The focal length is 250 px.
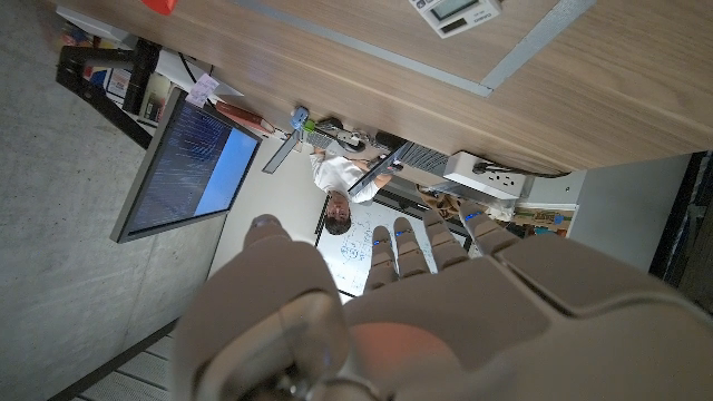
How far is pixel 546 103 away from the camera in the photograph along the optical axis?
266mm

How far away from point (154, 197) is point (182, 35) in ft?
1.24

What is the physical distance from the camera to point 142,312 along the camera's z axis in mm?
1701

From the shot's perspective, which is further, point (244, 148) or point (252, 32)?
point (244, 148)

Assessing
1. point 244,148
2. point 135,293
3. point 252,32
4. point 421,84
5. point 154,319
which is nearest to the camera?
point 421,84

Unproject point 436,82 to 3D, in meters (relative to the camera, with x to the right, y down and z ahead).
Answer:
(0.098, -0.148, 0.307)

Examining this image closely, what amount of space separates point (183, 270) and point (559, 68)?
2.48 meters

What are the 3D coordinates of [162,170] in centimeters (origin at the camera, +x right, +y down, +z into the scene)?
(-49.3, -9.7, 62.3)

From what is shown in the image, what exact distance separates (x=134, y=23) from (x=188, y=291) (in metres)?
2.24

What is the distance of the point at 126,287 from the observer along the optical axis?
1.50 m

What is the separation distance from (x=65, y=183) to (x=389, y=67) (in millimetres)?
1429

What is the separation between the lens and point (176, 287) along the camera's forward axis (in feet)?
6.57

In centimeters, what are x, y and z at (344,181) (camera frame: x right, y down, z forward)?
(-9.3, -21.2, 178.5)

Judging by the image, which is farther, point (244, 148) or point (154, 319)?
point (154, 319)

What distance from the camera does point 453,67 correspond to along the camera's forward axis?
0.874ft

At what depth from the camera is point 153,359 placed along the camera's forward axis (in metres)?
1.68

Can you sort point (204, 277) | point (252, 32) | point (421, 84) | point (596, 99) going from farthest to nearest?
point (204, 277)
point (252, 32)
point (421, 84)
point (596, 99)

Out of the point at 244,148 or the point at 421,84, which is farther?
the point at 244,148

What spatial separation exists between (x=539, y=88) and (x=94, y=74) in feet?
4.07

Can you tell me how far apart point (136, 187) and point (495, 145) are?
0.77 metres

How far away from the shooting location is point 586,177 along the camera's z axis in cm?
121.4

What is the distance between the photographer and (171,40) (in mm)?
515

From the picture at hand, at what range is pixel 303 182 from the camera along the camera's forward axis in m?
2.37
